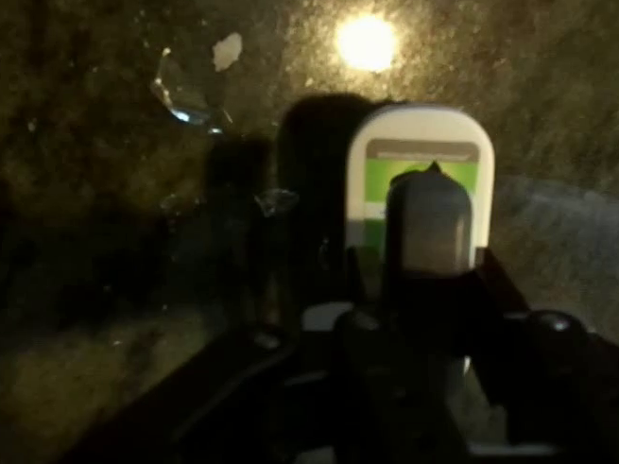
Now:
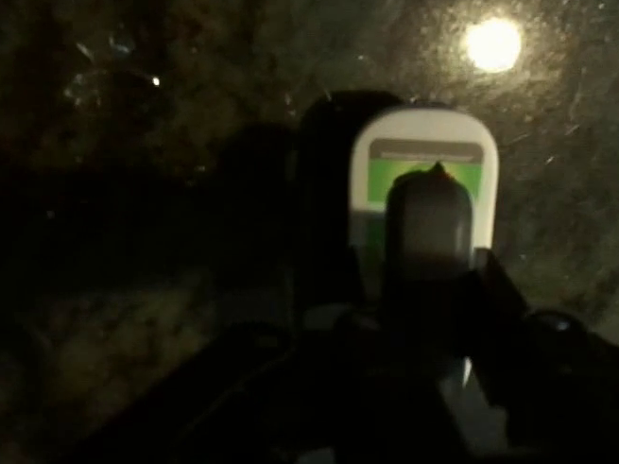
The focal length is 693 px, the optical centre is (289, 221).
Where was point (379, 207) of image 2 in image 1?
moved
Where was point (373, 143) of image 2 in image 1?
moved
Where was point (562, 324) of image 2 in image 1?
on the gripper
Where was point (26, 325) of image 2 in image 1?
out of view
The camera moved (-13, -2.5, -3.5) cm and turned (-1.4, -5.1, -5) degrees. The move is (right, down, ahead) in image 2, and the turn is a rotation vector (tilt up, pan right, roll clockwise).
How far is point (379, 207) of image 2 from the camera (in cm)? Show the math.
Match in image 1: it moved, so can't triangulate
Estimated depth ≈ 17.0 cm
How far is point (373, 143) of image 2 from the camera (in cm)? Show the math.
Match in image 1: it moved, so can't triangulate
Estimated depth ≈ 16.9 cm
